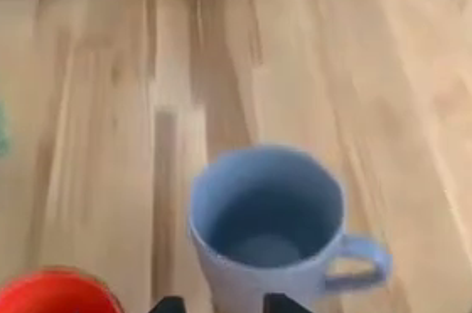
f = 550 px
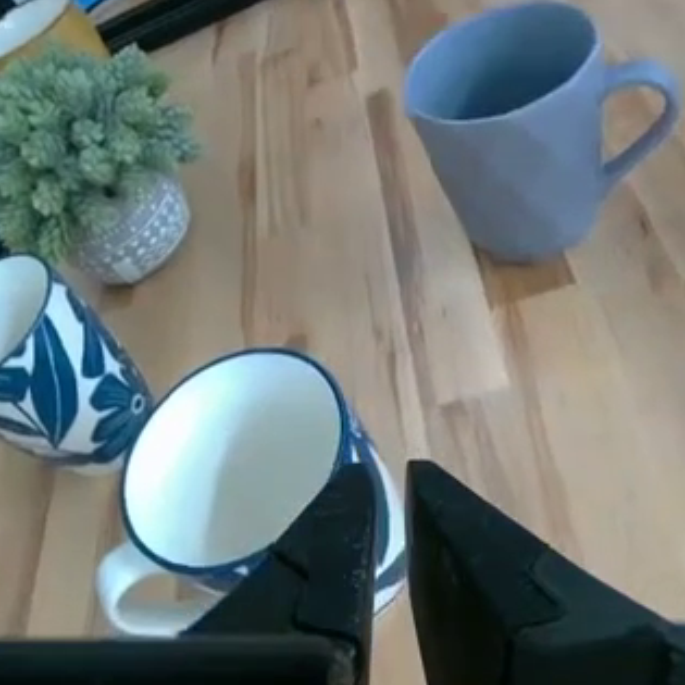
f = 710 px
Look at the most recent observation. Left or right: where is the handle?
right

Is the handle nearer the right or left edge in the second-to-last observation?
right

